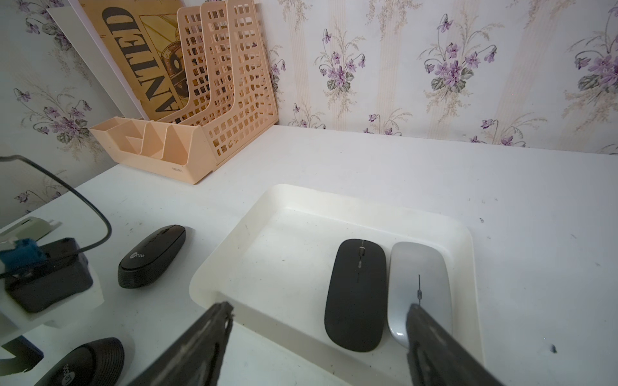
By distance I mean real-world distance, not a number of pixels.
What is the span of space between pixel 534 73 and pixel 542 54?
0.026 metres

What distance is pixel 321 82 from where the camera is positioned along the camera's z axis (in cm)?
56.6

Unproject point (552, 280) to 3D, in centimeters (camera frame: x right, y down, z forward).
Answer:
(25.4, 8.7, 22.8)

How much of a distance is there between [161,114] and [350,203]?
20.71 inches

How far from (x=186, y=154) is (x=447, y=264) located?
1.791 ft

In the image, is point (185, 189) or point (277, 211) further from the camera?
point (185, 189)

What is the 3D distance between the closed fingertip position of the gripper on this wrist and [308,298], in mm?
161

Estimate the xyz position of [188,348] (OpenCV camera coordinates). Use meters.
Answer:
(-0.038, 0.045, 0.067)

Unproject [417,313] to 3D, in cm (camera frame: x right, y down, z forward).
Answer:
(4.1, 4.4, 8.4)

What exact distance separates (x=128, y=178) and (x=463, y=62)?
0.759 meters

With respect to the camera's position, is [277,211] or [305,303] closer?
[305,303]

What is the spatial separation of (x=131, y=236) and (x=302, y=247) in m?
0.293

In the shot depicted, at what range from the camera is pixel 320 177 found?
0.418m

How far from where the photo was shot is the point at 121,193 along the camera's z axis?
46.7 centimetres

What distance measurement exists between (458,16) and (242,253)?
52.1 cm

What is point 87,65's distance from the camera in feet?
1.629

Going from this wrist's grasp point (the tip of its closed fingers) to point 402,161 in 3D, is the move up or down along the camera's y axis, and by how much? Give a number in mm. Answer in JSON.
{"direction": "up", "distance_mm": 106}

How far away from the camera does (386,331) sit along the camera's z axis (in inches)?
8.32

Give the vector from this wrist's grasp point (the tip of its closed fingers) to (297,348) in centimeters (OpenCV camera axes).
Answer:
(-1.4, 9.1, 11.4)

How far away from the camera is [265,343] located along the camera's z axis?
0.708ft

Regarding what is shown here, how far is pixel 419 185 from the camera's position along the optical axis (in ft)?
1.199

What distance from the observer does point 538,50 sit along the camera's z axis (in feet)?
1.193

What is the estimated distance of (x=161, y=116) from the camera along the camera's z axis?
541 mm

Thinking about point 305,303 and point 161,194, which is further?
point 161,194

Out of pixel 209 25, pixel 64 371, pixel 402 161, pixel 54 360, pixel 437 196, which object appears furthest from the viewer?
pixel 209 25

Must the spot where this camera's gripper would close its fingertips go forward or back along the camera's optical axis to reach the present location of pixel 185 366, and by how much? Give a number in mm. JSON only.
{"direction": "back", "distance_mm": 32}

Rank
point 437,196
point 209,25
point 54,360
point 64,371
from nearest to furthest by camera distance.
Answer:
point 64,371 < point 54,360 < point 437,196 < point 209,25
